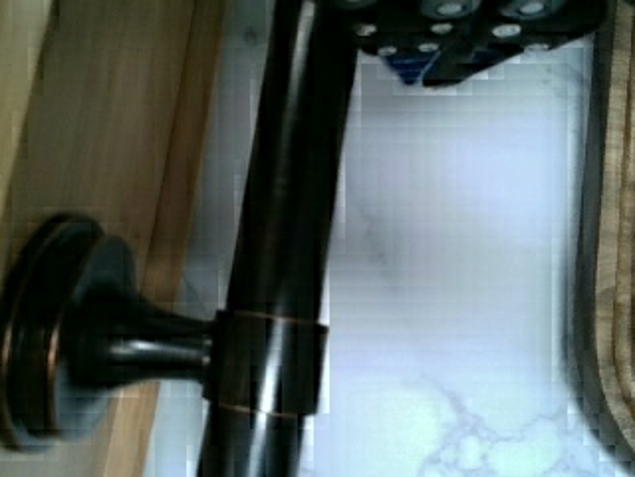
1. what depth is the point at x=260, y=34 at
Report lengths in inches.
Its depth is about 9.2 inches.
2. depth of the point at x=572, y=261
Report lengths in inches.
I'd say 8.6 inches.
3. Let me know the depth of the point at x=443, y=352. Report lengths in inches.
Estimated at 8.4 inches.
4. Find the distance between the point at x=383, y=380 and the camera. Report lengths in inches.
It's about 8.3 inches away.
